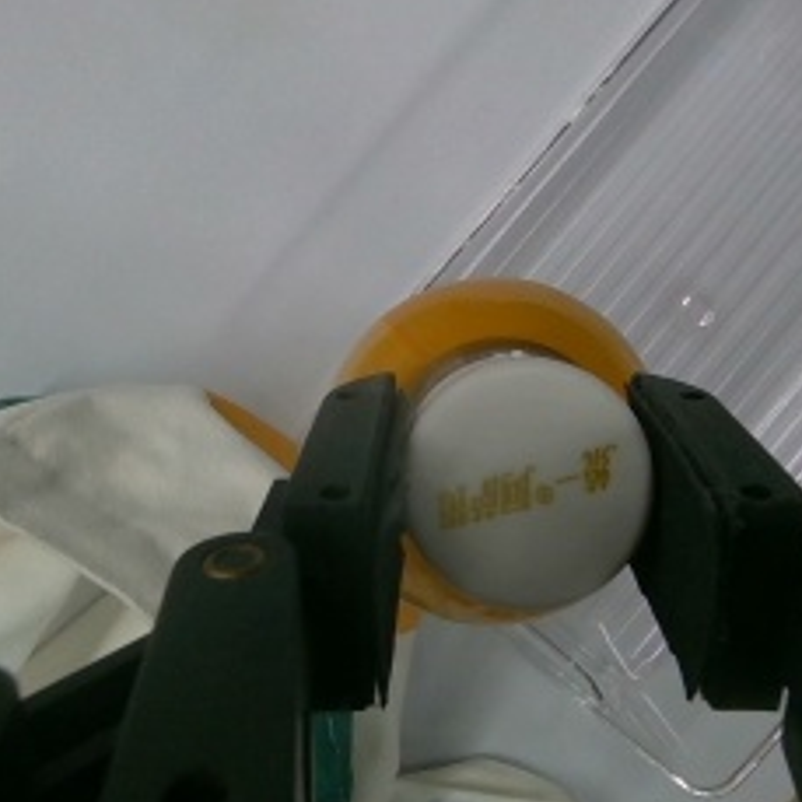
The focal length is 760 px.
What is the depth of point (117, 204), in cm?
27.4
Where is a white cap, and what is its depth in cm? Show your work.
Pixel: (530, 467)
Endpoints: (530, 355), (530, 607)
Apparent size = 607 - 355 = 252 px
Actual size ≈ 3.0 cm
Depth = focal length × actual size / apparent size = 760 × 3.0 / 252 = 9.0 cm
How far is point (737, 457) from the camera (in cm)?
8.3
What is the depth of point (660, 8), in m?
0.283
